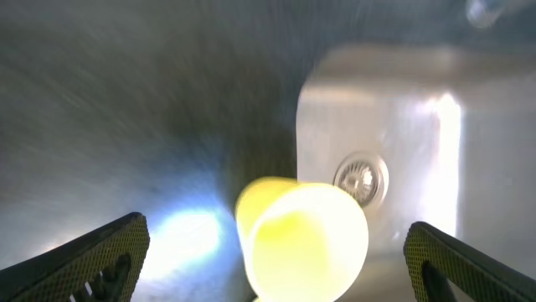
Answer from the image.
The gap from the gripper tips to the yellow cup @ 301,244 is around 11.9 centimeters.
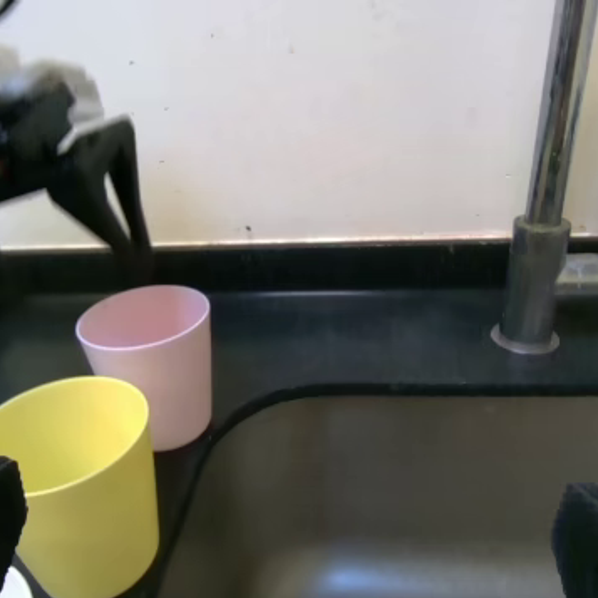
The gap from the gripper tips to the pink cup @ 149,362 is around 21.0 centimeters.
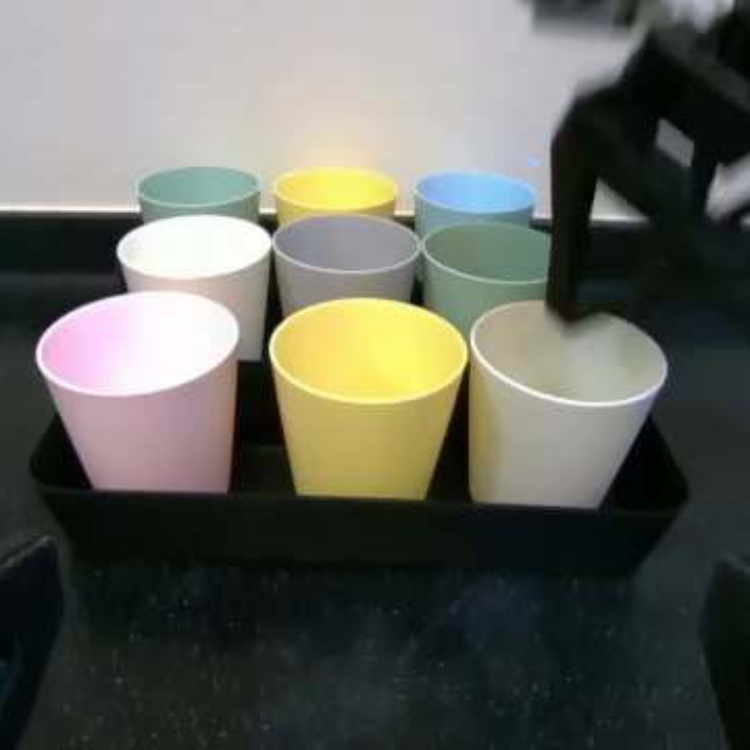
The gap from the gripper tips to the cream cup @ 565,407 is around 16.0 centimeters.
